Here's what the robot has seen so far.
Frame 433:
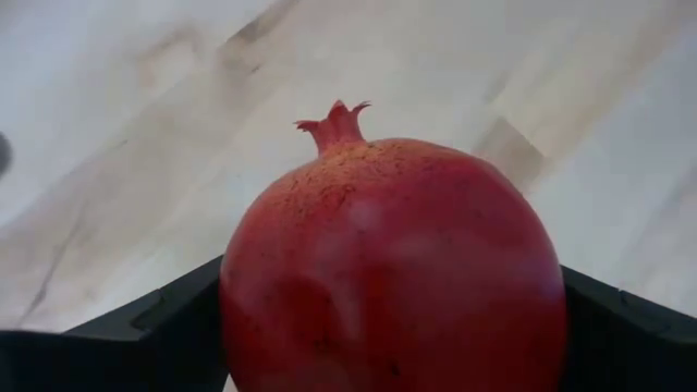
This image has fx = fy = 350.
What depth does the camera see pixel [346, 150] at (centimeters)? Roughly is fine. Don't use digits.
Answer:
eight centimetres
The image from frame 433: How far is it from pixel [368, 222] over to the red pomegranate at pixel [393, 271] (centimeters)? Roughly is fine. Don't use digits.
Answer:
one centimetre
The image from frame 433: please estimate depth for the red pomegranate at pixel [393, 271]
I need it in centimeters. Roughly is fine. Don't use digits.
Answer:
six centimetres
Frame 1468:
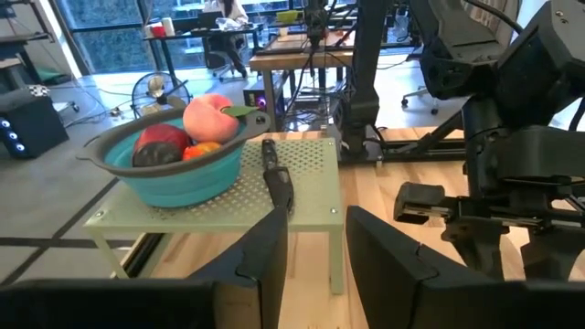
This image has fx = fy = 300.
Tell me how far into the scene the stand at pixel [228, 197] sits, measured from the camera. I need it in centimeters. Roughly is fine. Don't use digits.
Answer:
thirty-eight centimetres
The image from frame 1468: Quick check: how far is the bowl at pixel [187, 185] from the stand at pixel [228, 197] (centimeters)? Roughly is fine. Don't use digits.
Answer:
six centimetres
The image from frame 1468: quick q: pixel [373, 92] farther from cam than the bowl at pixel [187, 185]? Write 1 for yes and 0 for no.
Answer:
1
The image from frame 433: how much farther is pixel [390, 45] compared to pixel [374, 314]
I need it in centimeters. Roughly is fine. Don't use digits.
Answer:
nine centimetres
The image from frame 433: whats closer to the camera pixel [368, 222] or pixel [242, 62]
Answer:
pixel [368, 222]
